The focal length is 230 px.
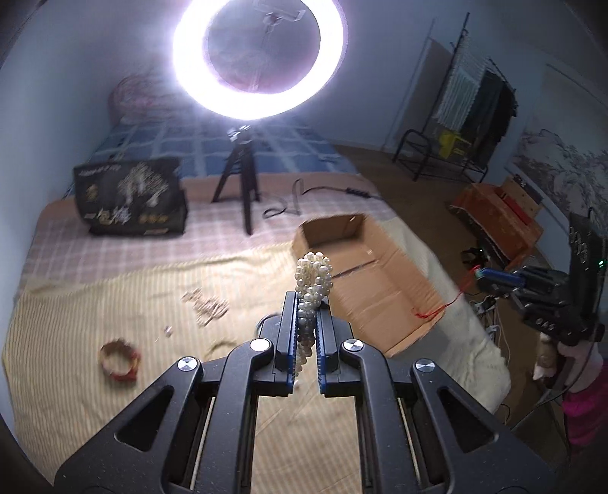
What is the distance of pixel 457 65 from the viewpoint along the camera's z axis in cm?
117.9

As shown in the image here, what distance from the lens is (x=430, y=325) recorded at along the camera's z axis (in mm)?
319

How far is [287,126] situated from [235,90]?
0.822 m

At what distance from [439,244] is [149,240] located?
4.529 ft

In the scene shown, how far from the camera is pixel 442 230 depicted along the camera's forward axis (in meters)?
1.345

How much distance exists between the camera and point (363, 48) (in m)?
1.320

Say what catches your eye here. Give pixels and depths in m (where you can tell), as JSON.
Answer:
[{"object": "white pearl necklace", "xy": [314, 277]}, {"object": "red-brown leather bracelet", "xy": [118, 359]}, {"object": "box", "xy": [383, 281], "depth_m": 0.429}]

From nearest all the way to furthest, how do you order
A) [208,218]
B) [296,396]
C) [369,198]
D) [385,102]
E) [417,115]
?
[296,396], [208,218], [369,198], [385,102], [417,115]

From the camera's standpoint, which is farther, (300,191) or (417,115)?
(417,115)

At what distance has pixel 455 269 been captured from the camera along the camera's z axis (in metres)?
1.082

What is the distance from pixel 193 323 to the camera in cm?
29.2

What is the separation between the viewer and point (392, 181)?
1676mm

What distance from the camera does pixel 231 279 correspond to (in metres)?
0.359

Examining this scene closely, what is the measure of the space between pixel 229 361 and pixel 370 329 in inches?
12.73

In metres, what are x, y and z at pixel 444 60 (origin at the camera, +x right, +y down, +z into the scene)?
(1.404, -1.796, 1.512)

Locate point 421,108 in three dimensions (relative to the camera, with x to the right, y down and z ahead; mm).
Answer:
(1198, -1339, 1895)

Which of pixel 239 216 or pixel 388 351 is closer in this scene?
pixel 388 351

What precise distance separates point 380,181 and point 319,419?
5.300 feet
